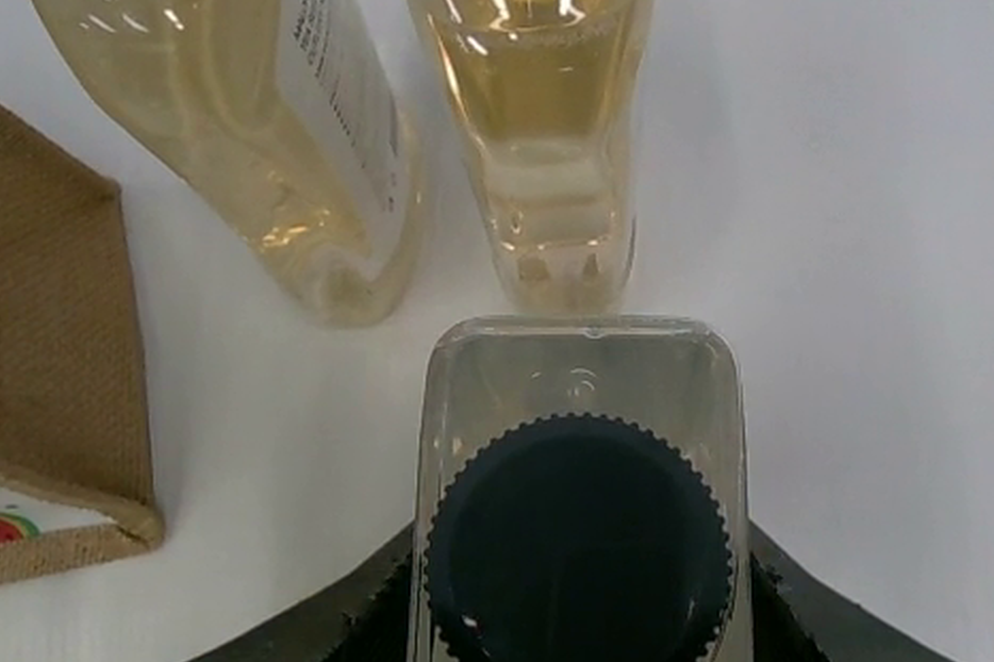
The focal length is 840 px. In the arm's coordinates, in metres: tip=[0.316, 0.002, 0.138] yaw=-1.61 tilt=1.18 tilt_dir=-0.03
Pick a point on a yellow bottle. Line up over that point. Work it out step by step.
Yellow bottle: pixel (205, 18)
Spot straight below the gripper: (583, 526)
Offset right in the picture ≈ -0.073 m
Offset up in the picture ≈ 0.094 m
Picture right, in the arm's axes = (cos(yaw), sin(yaw)) = (cos(-1.61), sin(-1.61)) = (-0.039, -0.999)
Picture up, in the arm's axes = (-sin(yaw), cos(yaw)) = (0.999, -0.039)
Move = offset right × picture right + offset up × picture up = -0.073 × (-0.039, -0.999) + 0.094 × (0.999, -0.039) = (0.097, 0.069) m
New position = tip + move = (0.316, 0.002) + (0.097, 0.069) = (0.413, 0.071) m
Distance to move = √(0.097² + 0.069²) = 0.119 m
Already lined up (within 0.02 m)? 0.119 ≥ 0.02, so no
